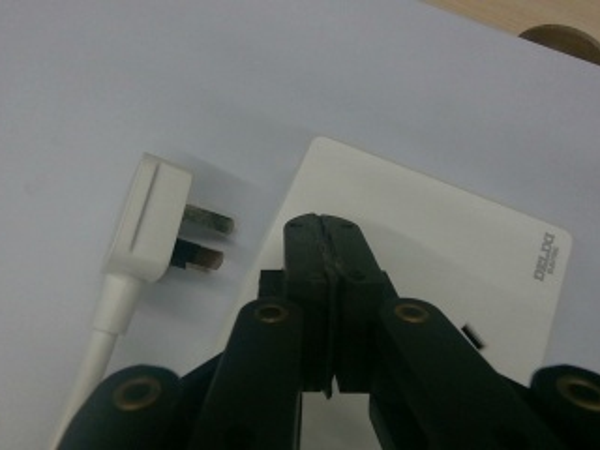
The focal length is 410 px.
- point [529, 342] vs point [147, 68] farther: point [147, 68]
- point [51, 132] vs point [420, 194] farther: point [51, 132]
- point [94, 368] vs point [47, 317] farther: point [47, 317]
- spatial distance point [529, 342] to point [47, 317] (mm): 153
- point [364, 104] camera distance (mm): 162
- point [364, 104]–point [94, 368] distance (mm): 131
